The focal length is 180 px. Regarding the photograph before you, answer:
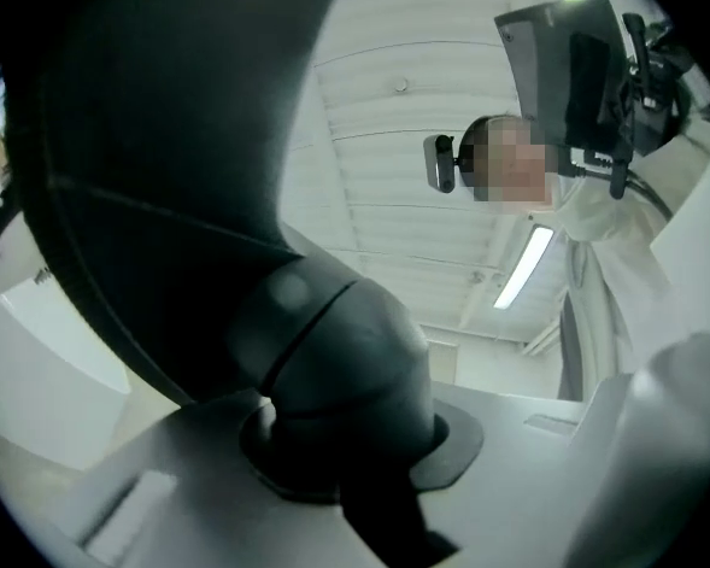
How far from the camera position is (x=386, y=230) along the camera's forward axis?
208.2cm

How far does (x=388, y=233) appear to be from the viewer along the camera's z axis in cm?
209.0

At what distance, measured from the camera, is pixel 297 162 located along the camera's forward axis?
1752mm

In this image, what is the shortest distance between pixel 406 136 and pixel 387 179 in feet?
1.424

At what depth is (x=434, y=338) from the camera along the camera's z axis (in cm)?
304.1

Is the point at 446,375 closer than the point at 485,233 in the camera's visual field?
No

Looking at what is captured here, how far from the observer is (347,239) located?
2.229 m

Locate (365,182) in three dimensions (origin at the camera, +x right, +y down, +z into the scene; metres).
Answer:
(0.112, -1.033, 1.706)

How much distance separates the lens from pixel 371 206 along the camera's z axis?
190.1cm

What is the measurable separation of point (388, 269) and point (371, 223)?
2.458 feet

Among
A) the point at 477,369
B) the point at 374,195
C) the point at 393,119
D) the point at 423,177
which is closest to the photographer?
the point at 393,119

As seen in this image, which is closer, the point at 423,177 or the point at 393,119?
the point at 393,119

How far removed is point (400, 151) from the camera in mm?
1355

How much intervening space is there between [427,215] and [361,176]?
0.780m

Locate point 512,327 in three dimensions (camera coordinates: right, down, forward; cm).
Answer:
(254.9, 70.5, 236.5)

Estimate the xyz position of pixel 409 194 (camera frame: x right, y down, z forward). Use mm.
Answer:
(535, -878, 1643)

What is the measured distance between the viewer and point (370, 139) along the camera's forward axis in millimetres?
1354

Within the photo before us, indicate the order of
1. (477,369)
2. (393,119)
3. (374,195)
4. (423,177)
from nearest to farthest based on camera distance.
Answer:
(393,119)
(423,177)
(374,195)
(477,369)

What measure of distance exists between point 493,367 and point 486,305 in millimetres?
1101

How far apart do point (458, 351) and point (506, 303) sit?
1.367 metres

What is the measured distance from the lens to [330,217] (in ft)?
7.195

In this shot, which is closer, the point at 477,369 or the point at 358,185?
the point at 358,185

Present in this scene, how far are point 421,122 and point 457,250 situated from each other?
1351mm
